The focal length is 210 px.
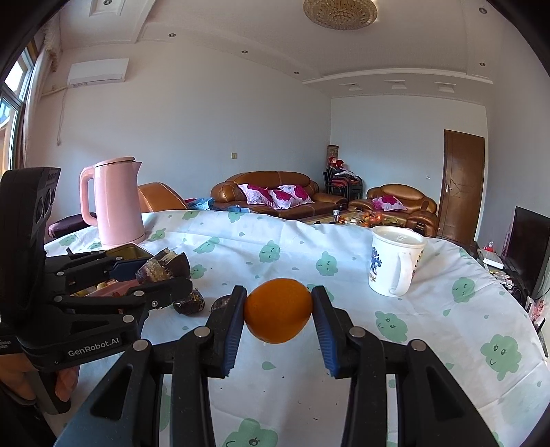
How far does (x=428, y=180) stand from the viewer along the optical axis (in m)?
3.133

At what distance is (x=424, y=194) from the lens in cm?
325.3

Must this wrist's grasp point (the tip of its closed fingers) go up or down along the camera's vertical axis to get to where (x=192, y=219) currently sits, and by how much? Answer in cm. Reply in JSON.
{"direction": "up", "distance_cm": 8.3}

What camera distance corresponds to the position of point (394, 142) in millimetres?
3437

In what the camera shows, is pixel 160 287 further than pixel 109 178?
No

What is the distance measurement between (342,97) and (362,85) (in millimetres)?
893

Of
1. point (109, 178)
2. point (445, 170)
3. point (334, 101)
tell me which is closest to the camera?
point (109, 178)

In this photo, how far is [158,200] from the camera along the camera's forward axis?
4.358ft

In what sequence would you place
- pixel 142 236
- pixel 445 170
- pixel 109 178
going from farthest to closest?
pixel 445 170 > pixel 142 236 > pixel 109 178

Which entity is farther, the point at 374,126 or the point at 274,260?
the point at 374,126

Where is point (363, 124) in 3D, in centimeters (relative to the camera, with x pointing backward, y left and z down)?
(-378.6, -183.3, -239.7)

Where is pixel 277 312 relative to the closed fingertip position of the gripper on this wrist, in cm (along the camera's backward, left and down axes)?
(2.7, 0.1, 0.2)

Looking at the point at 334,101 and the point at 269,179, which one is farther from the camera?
the point at 334,101

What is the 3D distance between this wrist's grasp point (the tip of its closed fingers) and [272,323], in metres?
0.029

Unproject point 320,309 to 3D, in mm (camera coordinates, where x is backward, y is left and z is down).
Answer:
(-93, -20, 34)

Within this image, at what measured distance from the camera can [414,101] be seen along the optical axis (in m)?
2.876

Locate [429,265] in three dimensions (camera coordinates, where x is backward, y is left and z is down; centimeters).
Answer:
(-33.4, -29.7, 5.6)

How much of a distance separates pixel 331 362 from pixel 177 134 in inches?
114.21

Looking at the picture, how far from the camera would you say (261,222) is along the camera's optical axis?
48.9cm

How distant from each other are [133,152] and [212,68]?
1.672 m

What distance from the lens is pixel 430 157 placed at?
299.6 cm

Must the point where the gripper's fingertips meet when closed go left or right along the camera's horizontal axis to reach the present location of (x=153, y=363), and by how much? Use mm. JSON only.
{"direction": "left", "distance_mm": 47}

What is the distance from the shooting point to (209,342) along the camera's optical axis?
0.070 meters

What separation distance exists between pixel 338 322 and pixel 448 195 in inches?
169.64

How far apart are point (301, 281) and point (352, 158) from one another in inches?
176.40

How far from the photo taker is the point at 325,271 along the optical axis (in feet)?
1.254

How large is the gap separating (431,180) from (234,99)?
3719 millimetres
